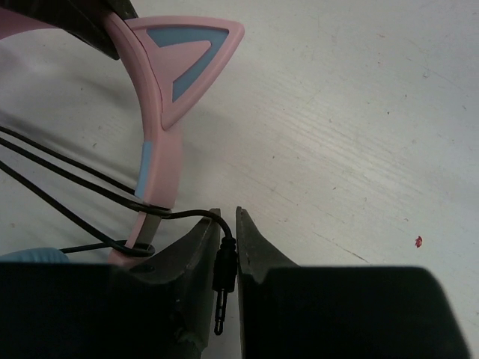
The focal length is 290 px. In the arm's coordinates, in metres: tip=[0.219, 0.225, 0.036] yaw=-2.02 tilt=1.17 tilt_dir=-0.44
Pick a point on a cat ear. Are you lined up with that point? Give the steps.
Cat ear: pixel (188, 48)
Spot straight below the gripper: (229, 222)
Error right in the picture ~ -0.014 m
Error up in the picture ~ 0.062 m
Picture right, in the arm's axes = (cos(yaw), sin(yaw)) = (cos(-2.02), sin(-2.02)) = (-0.434, -0.901)
Picture up, in the arm's axes = (-sin(yaw), cos(yaw)) = (0.901, -0.434)
Move = error right * picture right + error up * picture up = -0.014 * (-0.434, -0.901) + 0.062 * (0.901, -0.434) = (0.062, -0.014) m
Goal = tip + move = (0.219, 0.225) + (0.062, -0.014) = (0.281, 0.211) m
Length of the move = sqrt(0.062**2 + (-0.014)**2) = 0.064 m
Lined up (within 0.02 m)? 0.064 >= 0.02, so no
